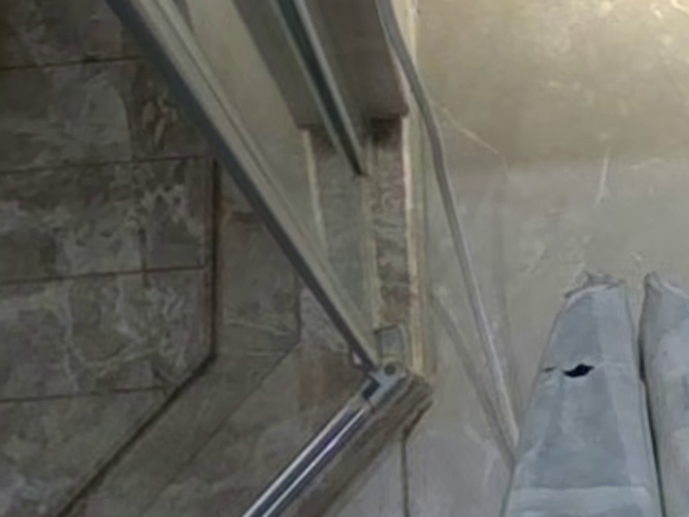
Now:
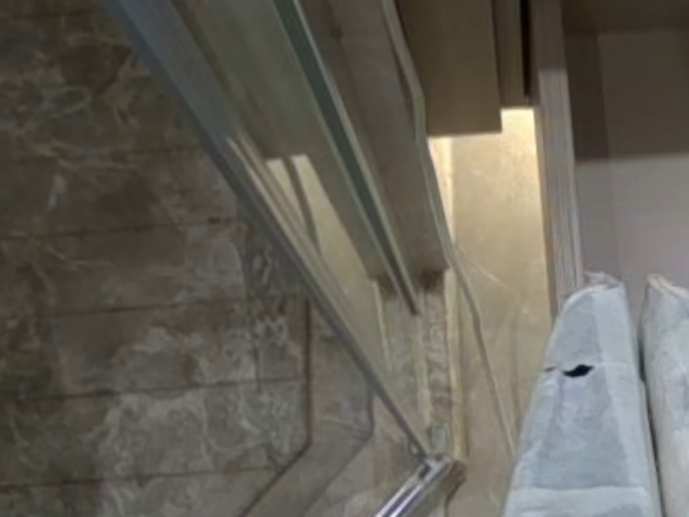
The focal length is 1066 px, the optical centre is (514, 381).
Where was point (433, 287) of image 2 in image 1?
[385, 139]
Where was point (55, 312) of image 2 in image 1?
out of view
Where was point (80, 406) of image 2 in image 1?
out of view
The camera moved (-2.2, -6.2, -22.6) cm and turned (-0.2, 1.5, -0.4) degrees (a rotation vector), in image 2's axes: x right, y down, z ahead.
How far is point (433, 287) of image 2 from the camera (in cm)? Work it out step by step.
Match in image 1: (385, 139)
Lens distortion: small
Corrected for the turn = (385, 139) rotated by (0.2, -1.5, 0.4) degrees = (358, 133)
Disparity in y = 133 - 287 = -154 px
Pixels from centre = 133 - 381 = -248 px
Depth = (focal length * move down - pixels from centre * move ahead) / disparity = (1066 * (-6.2) - (-248) * (-22.6)) / (-154) = (-6609.2 - 5604.8) / (-154) = -12214 / (-154) = 79.3 cm
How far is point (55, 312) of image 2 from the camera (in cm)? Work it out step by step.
Match in image 1: out of view, so can't triangulate
Estimated depth: about 79.5 cm
